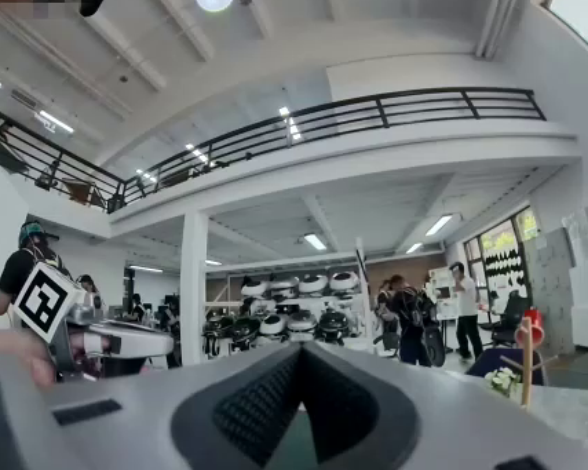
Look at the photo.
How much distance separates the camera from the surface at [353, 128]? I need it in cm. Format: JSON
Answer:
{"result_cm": 253.4}
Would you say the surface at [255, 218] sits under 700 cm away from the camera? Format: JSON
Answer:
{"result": true}
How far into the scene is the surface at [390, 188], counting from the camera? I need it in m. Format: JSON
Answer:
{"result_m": 2.804}
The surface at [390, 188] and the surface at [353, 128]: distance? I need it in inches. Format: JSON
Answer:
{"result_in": 39.4}
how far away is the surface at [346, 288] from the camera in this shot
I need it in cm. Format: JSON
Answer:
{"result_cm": 194.1}
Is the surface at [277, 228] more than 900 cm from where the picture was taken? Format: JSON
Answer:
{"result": false}
